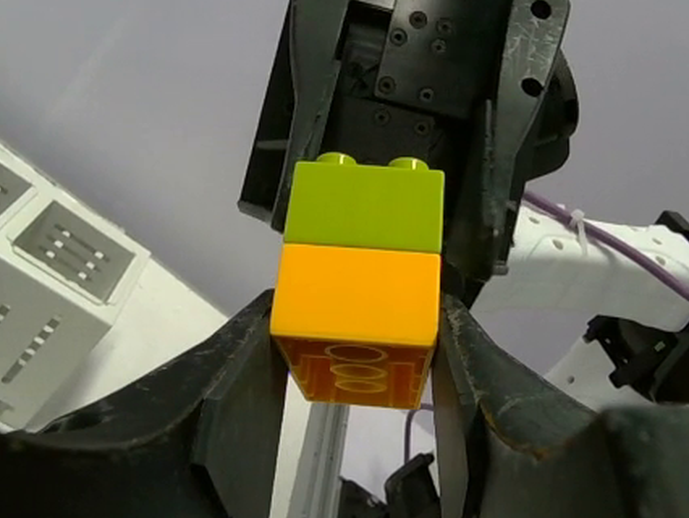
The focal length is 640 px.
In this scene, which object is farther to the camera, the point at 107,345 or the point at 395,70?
the point at 107,345

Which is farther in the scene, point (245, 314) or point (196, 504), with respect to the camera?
point (245, 314)

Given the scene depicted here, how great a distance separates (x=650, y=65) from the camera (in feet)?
2.27

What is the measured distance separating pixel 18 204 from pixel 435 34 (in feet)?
1.22

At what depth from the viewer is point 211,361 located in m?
0.10

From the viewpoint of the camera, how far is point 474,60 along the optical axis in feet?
0.73

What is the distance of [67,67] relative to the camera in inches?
29.13

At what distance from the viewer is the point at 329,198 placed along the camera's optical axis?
131 mm

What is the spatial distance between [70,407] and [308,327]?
49.7cm

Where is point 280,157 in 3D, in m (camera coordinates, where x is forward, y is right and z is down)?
(0.219, -0.022, -0.035)

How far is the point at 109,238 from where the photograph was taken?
20.74 inches

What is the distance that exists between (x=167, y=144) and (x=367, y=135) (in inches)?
23.30

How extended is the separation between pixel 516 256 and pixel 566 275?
48 millimetres

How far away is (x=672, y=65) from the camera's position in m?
0.69

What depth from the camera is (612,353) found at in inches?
19.29

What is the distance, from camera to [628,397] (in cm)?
47.5

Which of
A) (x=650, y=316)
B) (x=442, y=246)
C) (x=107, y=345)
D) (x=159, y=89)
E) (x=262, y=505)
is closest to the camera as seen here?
(x=262, y=505)

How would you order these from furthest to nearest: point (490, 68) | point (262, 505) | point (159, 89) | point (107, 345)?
point (159, 89) > point (107, 345) > point (490, 68) > point (262, 505)

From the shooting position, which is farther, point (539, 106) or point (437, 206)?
point (539, 106)

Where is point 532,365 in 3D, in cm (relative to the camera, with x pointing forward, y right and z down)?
(87.5, 26.3, 14.7)

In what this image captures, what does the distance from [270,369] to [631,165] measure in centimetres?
72.7

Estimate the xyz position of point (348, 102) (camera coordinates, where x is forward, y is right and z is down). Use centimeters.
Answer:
(22.8, 0.2, -5.7)

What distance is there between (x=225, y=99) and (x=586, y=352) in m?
0.48
